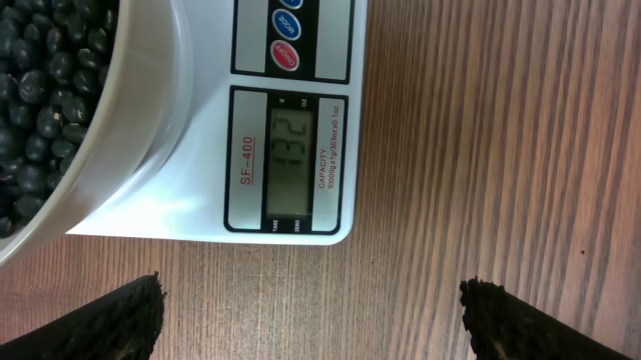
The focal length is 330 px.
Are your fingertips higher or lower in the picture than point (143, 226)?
Lower.
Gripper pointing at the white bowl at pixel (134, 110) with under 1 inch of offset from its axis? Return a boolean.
False
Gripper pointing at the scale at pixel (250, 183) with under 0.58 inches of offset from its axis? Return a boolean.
False
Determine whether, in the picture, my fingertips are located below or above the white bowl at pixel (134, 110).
Below.
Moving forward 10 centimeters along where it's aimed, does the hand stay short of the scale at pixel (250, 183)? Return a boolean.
False
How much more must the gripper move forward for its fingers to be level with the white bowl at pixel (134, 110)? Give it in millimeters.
About 11 millimeters.
